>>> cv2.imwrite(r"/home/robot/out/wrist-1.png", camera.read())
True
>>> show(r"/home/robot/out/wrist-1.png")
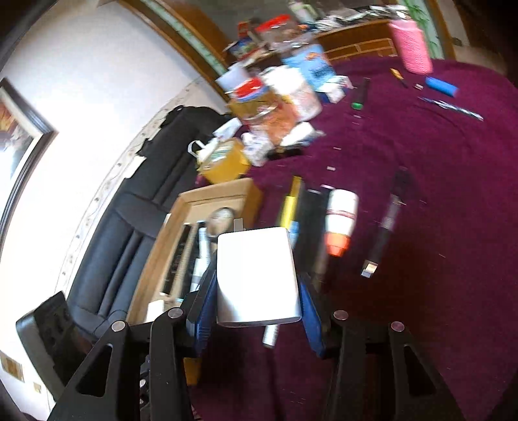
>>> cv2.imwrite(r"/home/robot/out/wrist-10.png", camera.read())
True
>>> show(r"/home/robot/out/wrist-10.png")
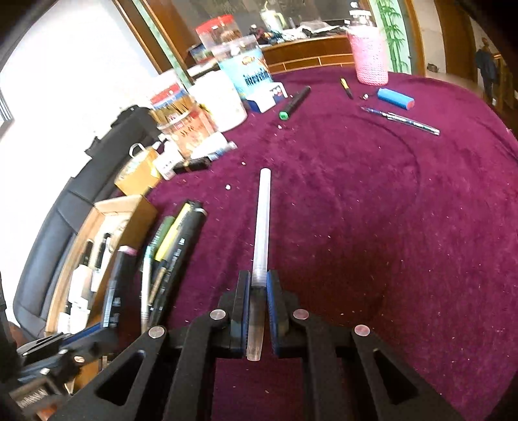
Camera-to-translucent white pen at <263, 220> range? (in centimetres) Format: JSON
{"answer_cm": 14.0}
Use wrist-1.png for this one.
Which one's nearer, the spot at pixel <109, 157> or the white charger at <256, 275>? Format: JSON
{"answer": "white charger at <256, 275>"}
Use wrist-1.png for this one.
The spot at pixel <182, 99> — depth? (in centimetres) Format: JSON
{"answer_cm": 138.7}
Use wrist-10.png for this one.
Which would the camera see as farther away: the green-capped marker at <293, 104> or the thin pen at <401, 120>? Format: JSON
{"answer": "green-capped marker"}
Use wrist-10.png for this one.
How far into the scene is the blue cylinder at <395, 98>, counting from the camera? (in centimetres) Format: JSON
{"answer_cm": 22.8}
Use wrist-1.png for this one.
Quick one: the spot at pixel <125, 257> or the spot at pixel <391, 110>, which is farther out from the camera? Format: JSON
{"answer": "spot at pixel <125, 257>"}
